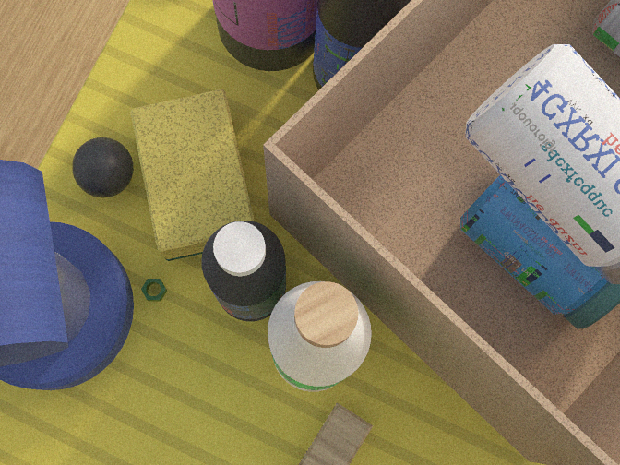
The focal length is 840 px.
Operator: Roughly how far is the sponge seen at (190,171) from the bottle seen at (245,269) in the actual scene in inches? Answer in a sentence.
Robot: The segment joining the sponge seen at (190,171) and the bottle seen at (245,269) has a length of 5.9 inches.
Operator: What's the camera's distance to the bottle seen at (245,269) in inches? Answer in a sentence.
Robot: The camera sees the bottle seen at (245,269) at a depth of 19.0 inches.
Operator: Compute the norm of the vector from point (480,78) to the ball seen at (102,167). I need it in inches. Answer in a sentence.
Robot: Measured in 3D, the distance from point (480,78) to the ball seen at (102,167) is 11.8 inches.
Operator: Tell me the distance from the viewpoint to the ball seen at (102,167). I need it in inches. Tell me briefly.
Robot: The ball seen at (102,167) sits 23.8 inches from the camera.
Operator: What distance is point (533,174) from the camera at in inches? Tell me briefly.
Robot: The distance between the lens and point (533,174) is 19.4 inches.
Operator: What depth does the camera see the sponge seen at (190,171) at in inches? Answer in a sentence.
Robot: The distance between the lens and the sponge seen at (190,171) is 23.9 inches.
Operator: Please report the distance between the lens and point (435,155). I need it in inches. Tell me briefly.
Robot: From the lens, point (435,155) is about 25.8 inches away.
